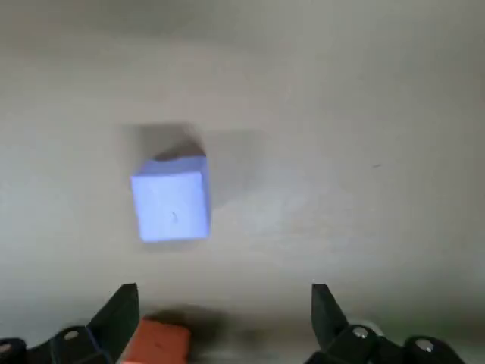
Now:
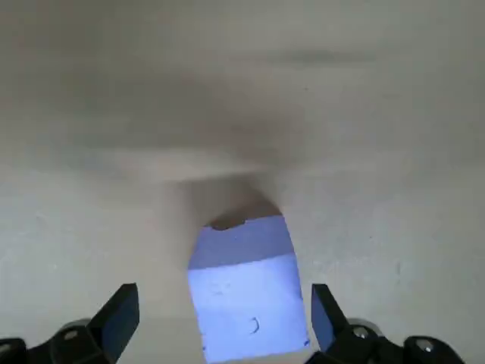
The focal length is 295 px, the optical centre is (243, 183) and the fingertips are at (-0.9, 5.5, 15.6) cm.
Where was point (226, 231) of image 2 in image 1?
[164, 163]
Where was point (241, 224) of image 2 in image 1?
[175, 160]
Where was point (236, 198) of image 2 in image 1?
[173, 141]
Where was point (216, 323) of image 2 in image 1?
[149, 210]
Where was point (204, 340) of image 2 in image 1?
[140, 220]
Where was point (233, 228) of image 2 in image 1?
[169, 161]
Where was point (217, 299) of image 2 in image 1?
[150, 195]
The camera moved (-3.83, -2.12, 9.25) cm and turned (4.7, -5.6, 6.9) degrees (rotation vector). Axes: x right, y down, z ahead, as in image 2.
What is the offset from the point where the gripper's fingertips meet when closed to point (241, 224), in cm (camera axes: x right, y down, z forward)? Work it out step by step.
Match in image 1: (175, 160)
Lens distortion: small
Corrected for the turn = (175, 160) rotated by (-4.7, 5.6, -6.9) degrees = (204, 191)
Disparity in x = 204 - 241 = -37 px
Pixels from centre = 204 - 243 = -39 px
Depth = (focal length * move right - pixels from centre * move ahead) / disparity = (295 * (-3.83) - (-39) * 9.25) / (-37) = (-1129.85 - (-360.75)) / (-37) = -769.1 / (-37) = 20.8 cm
Right of the camera = (x - centre x) * depth / focal length = (241 - 243) * 20.8 / 295 = -0.1 cm
Down from the camera = (y - centre y) * depth / focal length = (224 - 183) * 20.8 / 295 = 2.9 cm
From the fingertips = (right, down, depth) - fingertips = (-0.1, 2.9, 20.8) - (-0.9, 5.5, 15.6) = (0.8, -2.6, 5.2) cm
Between the fingers? no
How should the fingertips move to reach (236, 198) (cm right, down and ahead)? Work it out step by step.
Match in image 1: (173, 141)
Lens distortion: small
Corrected for the turn = (173, 141) rotated by (-4.7, 5.6, -6.9) degrees = (200, 173)
Disparity in x = 200 - 236 = -36 px
Pixels from centre = 200 - 243 = -43 px
Depth = (focal length * move right - pixels from centre * move ahead) / disparity = (295 * (-3.83) - (-43) * 9.25) / (-36) = (-1129.85 - (-397.75)) / (-36) = -732.1 / (-36) = 20.3 cm
Right of the camera = (x - centre x) * depth / focal length = (236 - 243) * 20.3 / 295 = -0.5 cm
Down from the camera = (y - centre y) * depth / focal length = (198 - 183) * 20.3 / 295 = 1.0 cm
From the fingertips = (right, down, depth) - fingertips = (-0.5, 1.0, 20.3) - (-0.9, 5.5, 15.6) = (0.4, -4.5, 4.7) cm
Between the fingers? no
